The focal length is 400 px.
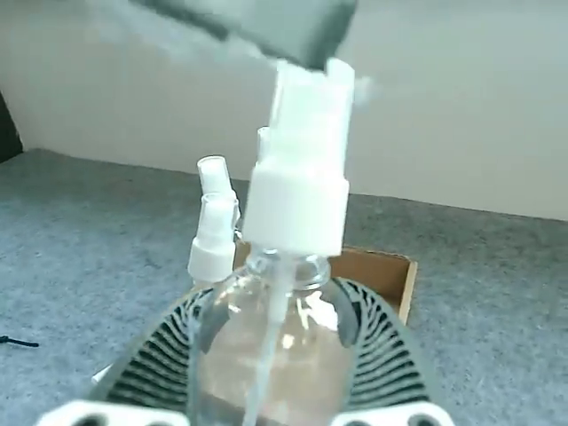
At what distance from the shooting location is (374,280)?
13.07 inches

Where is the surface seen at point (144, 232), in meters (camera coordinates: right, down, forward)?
(-0.166, 0.021, 0.446)

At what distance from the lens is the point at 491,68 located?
1.222 ft

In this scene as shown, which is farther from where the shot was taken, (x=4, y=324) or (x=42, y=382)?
(x=4, y=324)

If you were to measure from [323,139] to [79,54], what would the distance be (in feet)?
1.905

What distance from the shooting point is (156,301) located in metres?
0.349

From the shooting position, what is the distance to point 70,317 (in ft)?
1.112

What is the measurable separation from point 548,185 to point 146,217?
435 mm

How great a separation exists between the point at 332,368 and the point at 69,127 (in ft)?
2.159

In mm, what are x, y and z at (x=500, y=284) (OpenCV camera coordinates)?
(176, 60, 341)

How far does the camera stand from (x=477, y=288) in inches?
13.34

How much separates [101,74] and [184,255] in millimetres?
309

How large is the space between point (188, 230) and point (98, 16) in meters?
0.300

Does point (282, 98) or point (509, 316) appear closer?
point (282, 98)

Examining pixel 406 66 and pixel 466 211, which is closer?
pixel 406 66

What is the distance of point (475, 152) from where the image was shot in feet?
1.362

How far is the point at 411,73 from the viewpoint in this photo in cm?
40.0

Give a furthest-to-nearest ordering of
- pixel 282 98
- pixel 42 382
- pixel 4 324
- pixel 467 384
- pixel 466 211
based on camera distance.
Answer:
pixel 466 211, pixel 4 324, pixel 42 382, pixel 467 384, pixel 282 98

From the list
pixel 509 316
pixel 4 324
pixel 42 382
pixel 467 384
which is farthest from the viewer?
pixel 4 324

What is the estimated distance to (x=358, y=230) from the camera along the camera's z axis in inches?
16.62

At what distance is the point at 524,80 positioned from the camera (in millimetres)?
367

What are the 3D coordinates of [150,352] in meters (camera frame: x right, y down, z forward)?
(-0.031, 0.030, 0.087)

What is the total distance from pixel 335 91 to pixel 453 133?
371 mm
